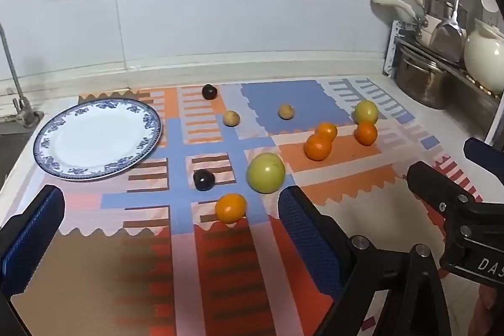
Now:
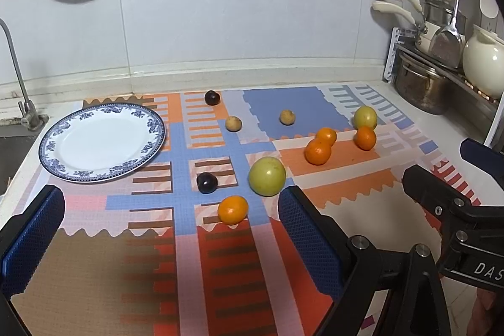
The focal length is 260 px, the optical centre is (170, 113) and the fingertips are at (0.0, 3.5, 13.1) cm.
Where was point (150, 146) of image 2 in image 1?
[146, 142]
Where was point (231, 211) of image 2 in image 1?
[228, 209]
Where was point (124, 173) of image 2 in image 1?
[120, 170]
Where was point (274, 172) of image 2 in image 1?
[273, 169]
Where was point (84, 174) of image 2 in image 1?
[79, 172]
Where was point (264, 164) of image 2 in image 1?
[262, 160]
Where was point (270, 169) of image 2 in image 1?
[269, 166]
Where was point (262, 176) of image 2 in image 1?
[260, 172]
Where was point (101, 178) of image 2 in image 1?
[96, 175]
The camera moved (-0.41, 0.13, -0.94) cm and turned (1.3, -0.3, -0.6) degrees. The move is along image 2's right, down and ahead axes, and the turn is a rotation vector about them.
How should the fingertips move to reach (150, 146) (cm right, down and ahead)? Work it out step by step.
Match in image 1: (146, 142)
Lens distortion: small
With the camera's turn undone = (146, 142) rotated by (-1.3, 0.3, 0.6) degrees = (147, 148)
Shift in x = 147 - 150 = -3 px, too small to triangulate
Depth ≈ 39.1 cm
Right of the camera = (x - centre x) × depth / focal length = (150 - 170) × 39.1 / 260 = -3.0 cm
Down from the camera = (y - centre y) × depth / focal length = (146 - 113) × 39.1 / 260 = 5.0 cm
Offset = (right, down, depth) - fingertips = (-3.0, 5.0, 39.1) - (0.0, 3.5, 13.1) = (-3.0, 1.5, 26.0) cm
Would closing now pinch that exact spot? no
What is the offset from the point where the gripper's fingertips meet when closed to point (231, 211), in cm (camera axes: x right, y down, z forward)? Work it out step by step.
Match in image 1: (228, 209)
Lens distortion: small
With the camera's turn undone = (228, 209) rotated by (-1.3, 0.3, 0.6) degrees = (229, 216)
Shift in y = 216 - 211 = 5 px, too small to triangulate
Depth ≈ 26.2 cm
Right of the camera ≈ 6.5 cm
Down from the camera ≈ 10.6 cm
Offset = (right, down, depth) - fingertips = (6.5, 10.6, 26.2) - (0.0, 3.5, 13.1) = (6.5, 7.1, 13.1) cm
Would closing now pinch that exact spot? no
